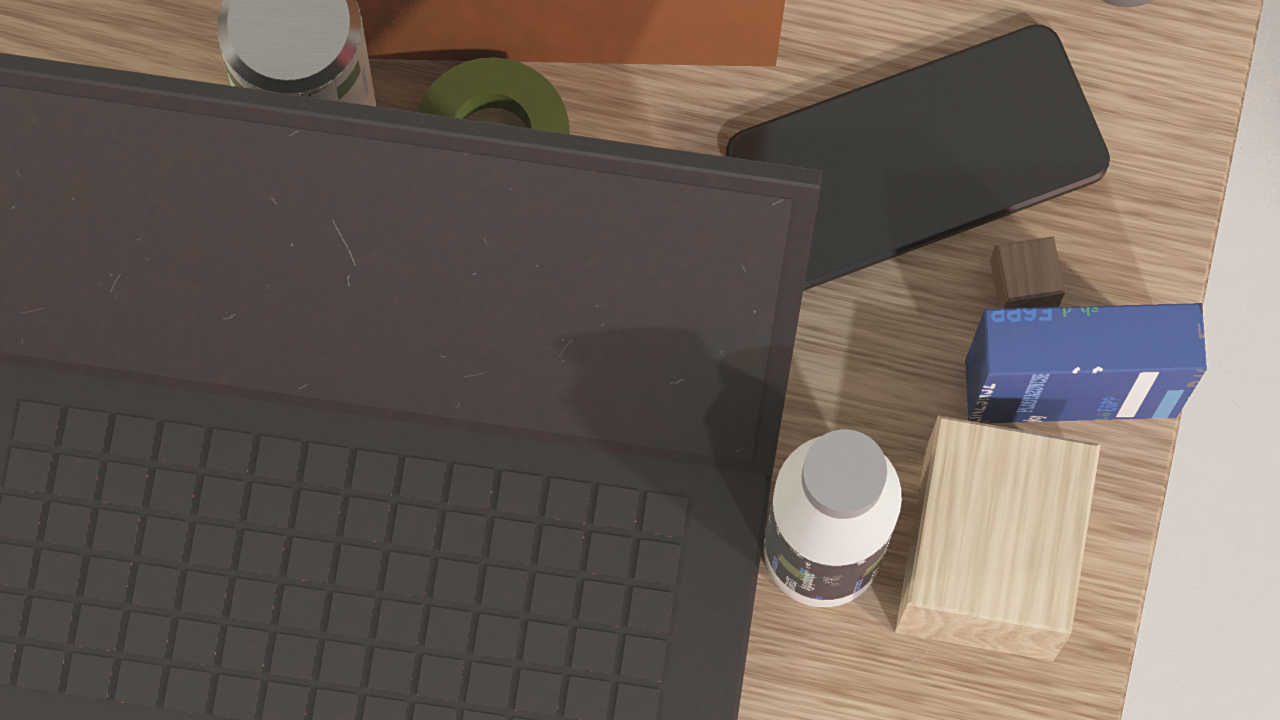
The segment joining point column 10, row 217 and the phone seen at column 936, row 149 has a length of 0.37 meters.
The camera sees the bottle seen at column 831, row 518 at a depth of 1.41 meters.
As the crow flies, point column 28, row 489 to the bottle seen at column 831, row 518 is 0.33 meters.
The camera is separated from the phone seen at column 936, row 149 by 1.57 meters.
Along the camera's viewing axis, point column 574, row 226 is 1.40 meters out.
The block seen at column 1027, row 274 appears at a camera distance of 1.54 meters.
